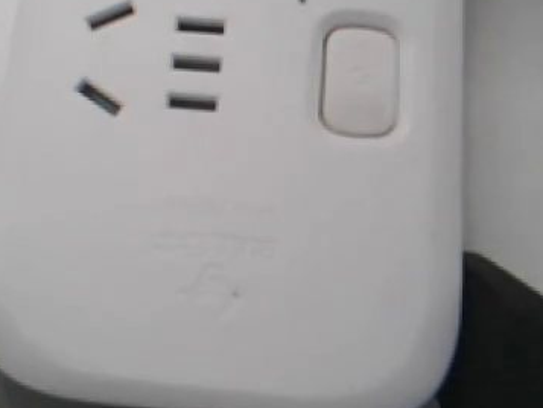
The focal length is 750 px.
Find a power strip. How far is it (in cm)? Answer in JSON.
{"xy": [227, 189], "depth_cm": 11.2}
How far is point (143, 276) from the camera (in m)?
0.108
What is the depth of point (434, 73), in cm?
11.7
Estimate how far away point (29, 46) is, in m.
0.121
